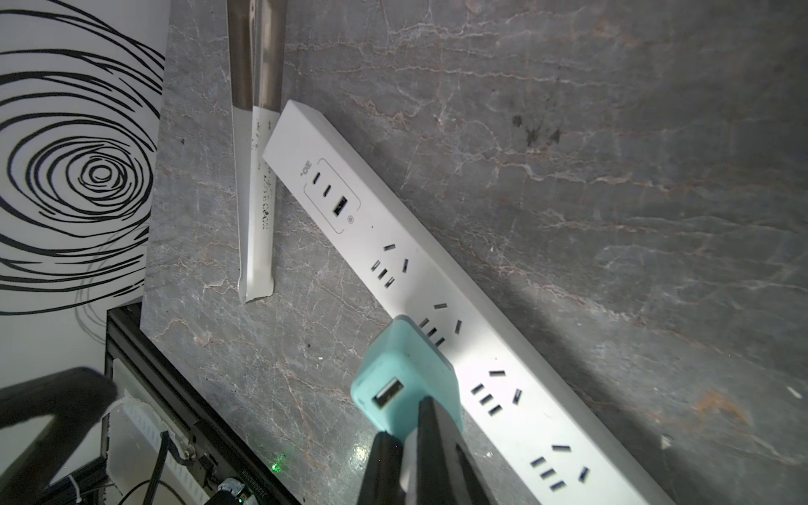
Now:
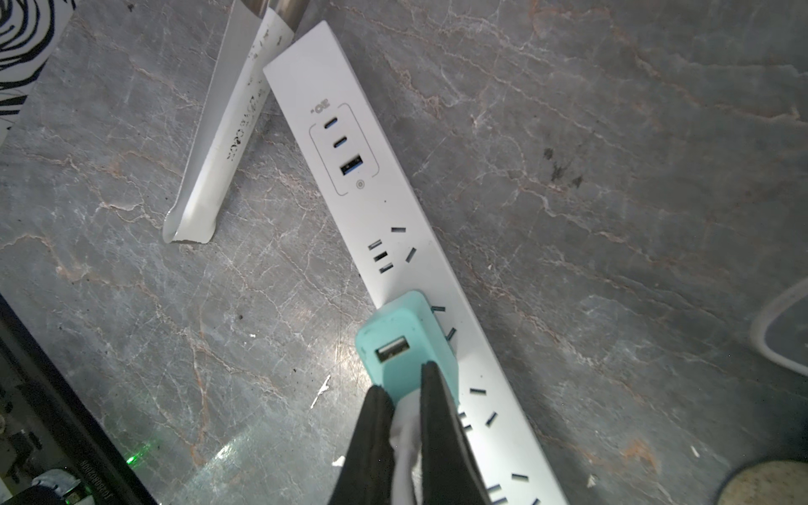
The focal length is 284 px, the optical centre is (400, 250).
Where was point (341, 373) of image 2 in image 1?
hidden
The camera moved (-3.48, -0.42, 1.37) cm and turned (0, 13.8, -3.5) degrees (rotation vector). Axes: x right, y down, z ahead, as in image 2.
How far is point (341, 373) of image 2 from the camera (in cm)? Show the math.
Match in image 1: hidden, so can't triangulate
Depth by eye ≈ 17.6 cm
